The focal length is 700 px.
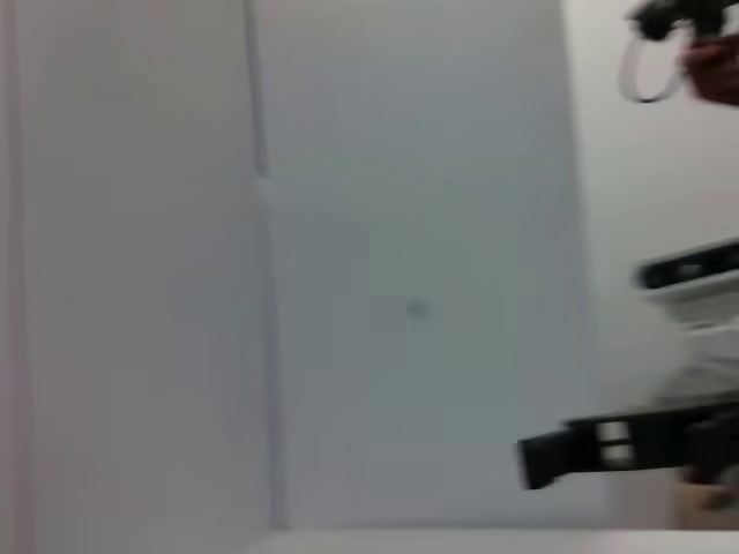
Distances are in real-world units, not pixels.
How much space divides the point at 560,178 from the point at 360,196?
229 millimetres

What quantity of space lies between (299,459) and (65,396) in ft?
1.048

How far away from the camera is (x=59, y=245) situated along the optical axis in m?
0.596

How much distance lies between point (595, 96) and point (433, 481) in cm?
89.7

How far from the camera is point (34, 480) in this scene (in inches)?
21.59

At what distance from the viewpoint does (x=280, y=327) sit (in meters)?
0.840

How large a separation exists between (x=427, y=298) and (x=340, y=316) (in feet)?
0.346

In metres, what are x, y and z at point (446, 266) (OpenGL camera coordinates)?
(0.098, 0.016, -0.815)

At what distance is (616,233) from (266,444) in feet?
2.700

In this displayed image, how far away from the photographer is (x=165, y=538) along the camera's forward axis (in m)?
0.645

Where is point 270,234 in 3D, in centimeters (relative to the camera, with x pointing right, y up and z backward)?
(-11.0, 5.5, -85.1)

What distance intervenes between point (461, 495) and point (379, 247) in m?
0.298

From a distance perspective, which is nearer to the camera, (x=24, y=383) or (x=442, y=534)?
(x=24, y=383)

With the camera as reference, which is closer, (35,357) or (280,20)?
(35,357)

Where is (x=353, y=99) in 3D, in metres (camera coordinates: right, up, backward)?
(-0.009, 0.216, -0.843)

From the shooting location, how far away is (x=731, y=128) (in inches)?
51.44

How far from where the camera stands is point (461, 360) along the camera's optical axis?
2.649 ft

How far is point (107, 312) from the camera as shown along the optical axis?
0.624 m

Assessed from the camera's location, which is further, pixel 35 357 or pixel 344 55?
pixel 344 55

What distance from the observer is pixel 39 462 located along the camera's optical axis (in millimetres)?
554

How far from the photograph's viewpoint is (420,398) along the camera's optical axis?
810 millimetres
